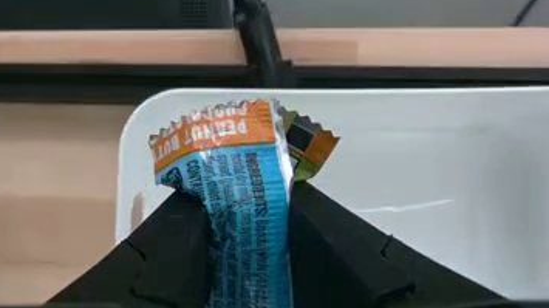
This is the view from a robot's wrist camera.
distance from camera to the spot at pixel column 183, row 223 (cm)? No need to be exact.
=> 8 cm.
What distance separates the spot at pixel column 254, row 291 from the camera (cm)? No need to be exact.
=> 10 cm.
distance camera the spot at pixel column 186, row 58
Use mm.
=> 274 mm.
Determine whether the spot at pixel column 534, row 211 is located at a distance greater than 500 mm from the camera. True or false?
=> False.
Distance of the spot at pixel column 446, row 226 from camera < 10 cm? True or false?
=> False.
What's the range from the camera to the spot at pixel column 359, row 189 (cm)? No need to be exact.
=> 27 cm.
